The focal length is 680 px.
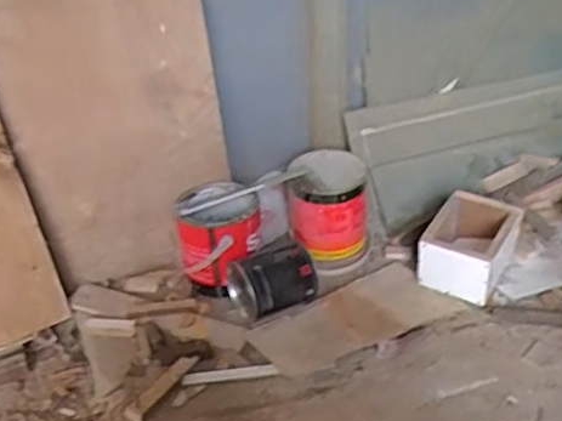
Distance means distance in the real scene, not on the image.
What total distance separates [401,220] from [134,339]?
1.862 feet

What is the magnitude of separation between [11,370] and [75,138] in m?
0.408

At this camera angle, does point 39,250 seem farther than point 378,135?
No

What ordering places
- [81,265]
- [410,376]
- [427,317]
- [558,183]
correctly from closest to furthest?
[410,376] < [427,317] < [81,265] < [558,183]

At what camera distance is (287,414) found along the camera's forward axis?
980 mm

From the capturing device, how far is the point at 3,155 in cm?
108.3

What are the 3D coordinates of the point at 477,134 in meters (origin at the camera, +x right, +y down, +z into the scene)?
(0.407, -0.158, 1.415)

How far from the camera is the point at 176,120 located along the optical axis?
1.241 metres

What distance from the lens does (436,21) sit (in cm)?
141.7

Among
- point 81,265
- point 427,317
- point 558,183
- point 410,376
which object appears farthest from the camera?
point 558,183

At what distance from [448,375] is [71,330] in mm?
639

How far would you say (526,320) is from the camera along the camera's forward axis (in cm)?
112.5

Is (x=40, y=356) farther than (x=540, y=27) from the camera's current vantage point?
No

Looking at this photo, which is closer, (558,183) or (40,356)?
(40,356)

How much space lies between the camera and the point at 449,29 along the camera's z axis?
4.681ft

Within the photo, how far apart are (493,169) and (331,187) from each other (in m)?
0.382

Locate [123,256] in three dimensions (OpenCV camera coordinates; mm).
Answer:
(-292, 85, 1259)

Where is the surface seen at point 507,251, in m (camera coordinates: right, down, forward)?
(0.414, 0.075, 1.243)

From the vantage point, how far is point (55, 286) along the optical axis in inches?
46.03

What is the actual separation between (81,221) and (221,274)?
10.55 inches

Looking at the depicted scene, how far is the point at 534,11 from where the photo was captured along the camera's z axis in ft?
4.785

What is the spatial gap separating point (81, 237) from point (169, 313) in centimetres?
21.8

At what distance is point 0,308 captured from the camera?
3.774 feet
